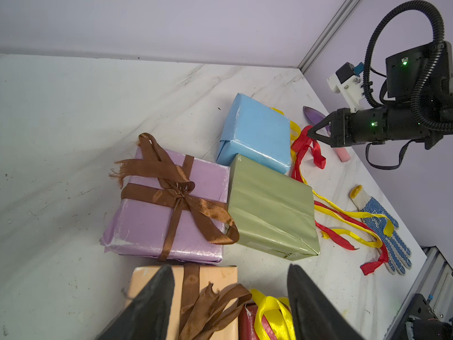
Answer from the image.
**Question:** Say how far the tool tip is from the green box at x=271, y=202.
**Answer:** Approximately 9.6 in.

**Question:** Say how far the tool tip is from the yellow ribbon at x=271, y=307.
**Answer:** Approximately 7.4 in.

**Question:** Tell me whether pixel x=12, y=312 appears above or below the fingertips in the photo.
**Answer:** Below.

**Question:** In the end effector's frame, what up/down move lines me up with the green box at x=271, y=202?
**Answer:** 4.4 in down.

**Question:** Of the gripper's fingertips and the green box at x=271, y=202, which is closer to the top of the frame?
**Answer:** The green box at x=271, y=202.

